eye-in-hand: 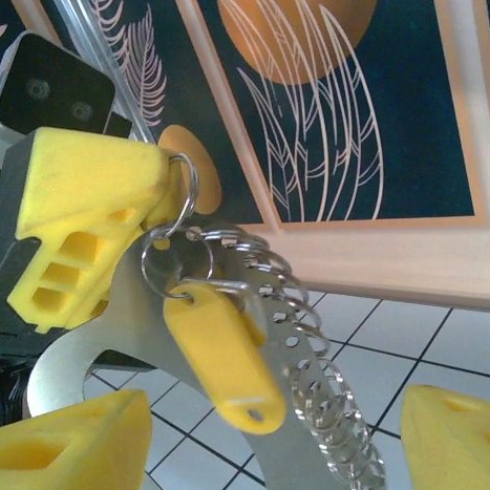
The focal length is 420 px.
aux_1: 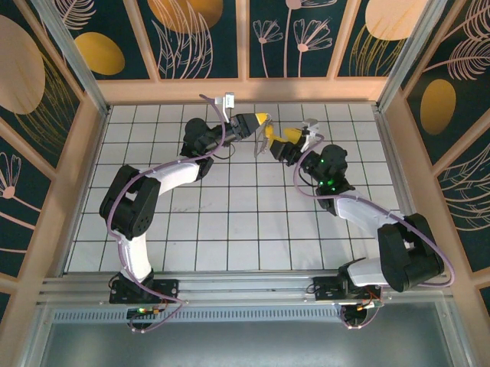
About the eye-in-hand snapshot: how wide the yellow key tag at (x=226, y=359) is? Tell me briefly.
The yellow key tag at (x=226, y=359): about 1.7 cm.
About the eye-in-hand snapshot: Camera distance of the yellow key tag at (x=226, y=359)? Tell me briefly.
Close to 9.5 cm.
